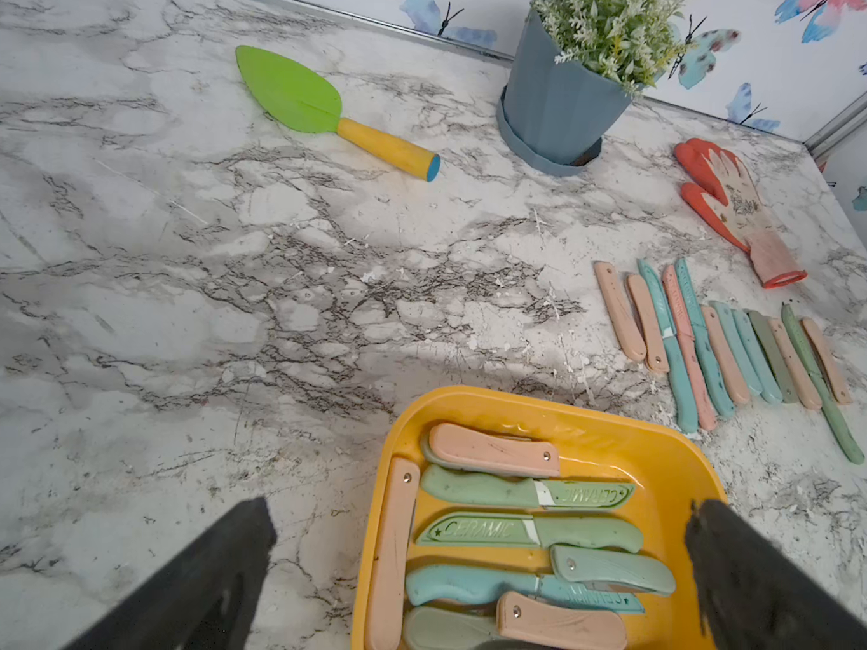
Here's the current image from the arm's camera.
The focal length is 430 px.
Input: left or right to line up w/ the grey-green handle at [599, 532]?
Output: right
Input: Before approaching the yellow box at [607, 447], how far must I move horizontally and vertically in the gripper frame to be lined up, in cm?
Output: right 10cm and down 16cm
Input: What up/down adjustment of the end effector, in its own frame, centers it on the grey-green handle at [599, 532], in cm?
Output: down 19cm
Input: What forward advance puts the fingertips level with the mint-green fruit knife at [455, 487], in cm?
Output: 13cm
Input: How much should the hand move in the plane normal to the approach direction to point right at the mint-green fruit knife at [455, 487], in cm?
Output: left 1cm and down 16cm
